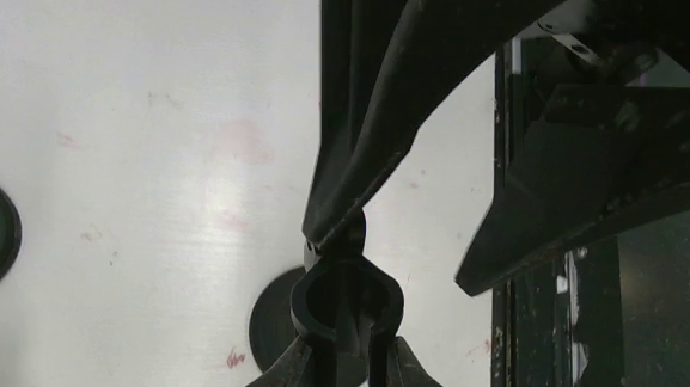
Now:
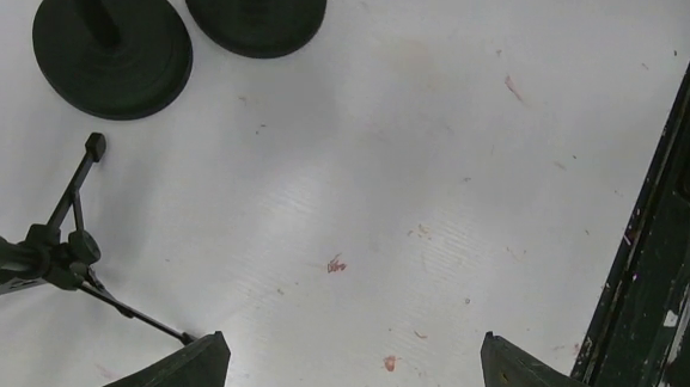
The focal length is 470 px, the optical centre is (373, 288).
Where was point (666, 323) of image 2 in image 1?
[559, 289]
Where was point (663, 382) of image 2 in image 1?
[575, 344]
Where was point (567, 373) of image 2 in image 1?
[487, 370]
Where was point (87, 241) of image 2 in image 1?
out of view
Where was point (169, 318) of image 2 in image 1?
out of view
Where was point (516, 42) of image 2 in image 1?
hidden
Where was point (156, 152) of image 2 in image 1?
[13, 320]
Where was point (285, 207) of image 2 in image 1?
[165, 323]
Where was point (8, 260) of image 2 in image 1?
out of view
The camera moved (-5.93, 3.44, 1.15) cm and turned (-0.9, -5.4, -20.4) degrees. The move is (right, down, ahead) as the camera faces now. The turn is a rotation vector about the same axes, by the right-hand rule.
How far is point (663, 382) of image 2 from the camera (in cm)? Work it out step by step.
In image 1: (575, 344)
Lens distortion: small
Corrected for the turn = (575, 344) rotated by (0.9, 5.4, 20.4) degrees = (595, 417)
Shift in x = 595 - 663 = -68 px
Pixels from centre = 595 - 373 = 222 px
Depth = (focal length × move right - pixels from centre × move ahead) / shift = (470 × (-5.93) - 222 × 1.15) / (-68) = (-2787.1 - 255.3) / (-68) = -3042.4 / (-68) = 44.7 cm
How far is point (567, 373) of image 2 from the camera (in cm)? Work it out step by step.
In image 1: (487, 370)
Lens distortion: small
Corrected for the turn = (487, 370) rotated by (0.9, 5.4, 20.4) degrees = (498, 408)
Shift in x = 498 - 567 = -69 px
Pixels from centre = 498 - 373 = 125 px
Depth = (focal length × move right - pixels from centre × move ahead) / shift = (470 × (-5.93) - 125 × 1.15) / (-69) = (-2787.1 - 143.75) / (-69) = -2930.85 / (-69) = 42.5 cm
